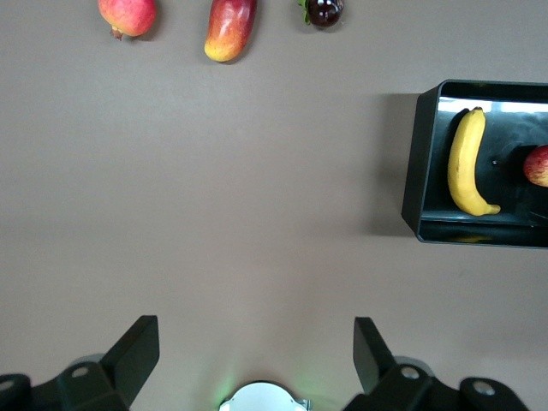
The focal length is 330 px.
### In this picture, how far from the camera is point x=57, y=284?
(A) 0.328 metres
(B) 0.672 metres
(B) 0.672 metres

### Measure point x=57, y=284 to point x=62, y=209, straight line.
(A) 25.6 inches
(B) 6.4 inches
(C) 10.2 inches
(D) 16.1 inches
(B) 6.4 inches

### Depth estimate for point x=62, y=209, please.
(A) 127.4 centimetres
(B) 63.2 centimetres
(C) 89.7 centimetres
(B) 63.2 centimetres

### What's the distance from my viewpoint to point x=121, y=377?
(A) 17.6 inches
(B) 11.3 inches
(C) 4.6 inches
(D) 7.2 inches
(C) 4.6 inches

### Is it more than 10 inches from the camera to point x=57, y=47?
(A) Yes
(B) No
(A) Yes

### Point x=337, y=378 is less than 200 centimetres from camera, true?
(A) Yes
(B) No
(A) Yes

